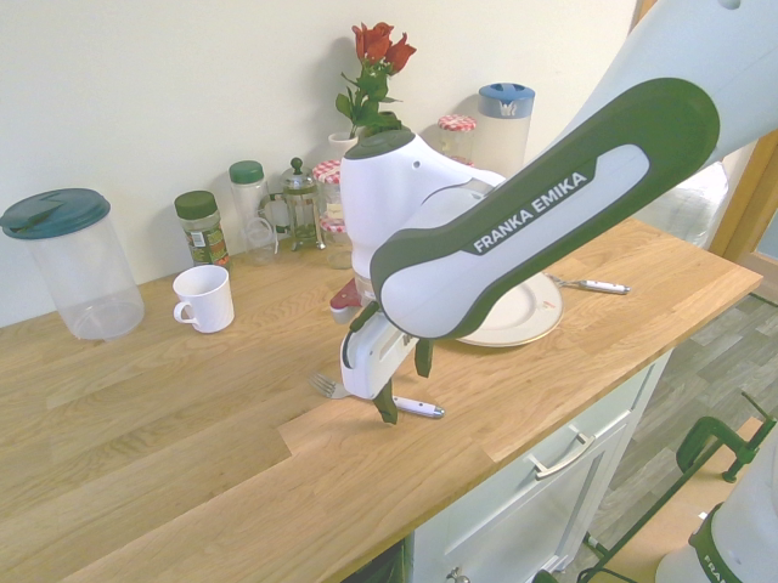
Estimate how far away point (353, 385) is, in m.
0.506
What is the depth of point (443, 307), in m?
0.348
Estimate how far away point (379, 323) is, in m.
0.503
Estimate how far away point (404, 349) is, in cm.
55.2
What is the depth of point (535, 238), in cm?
30.6
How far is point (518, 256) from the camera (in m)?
0.316
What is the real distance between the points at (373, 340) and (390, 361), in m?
0.054
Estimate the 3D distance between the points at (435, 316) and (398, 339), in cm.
18.4
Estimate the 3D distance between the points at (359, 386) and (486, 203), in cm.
26.4
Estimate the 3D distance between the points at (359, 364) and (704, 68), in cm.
36.2
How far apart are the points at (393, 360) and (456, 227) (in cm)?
24.4
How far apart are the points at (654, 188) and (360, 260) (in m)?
0.280
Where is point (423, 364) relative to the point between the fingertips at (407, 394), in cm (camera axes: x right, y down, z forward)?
2.2, -3.7, 1.2
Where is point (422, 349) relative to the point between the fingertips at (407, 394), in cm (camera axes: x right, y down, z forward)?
1.9, -6.1, -0.5
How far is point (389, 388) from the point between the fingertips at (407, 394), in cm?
8.7
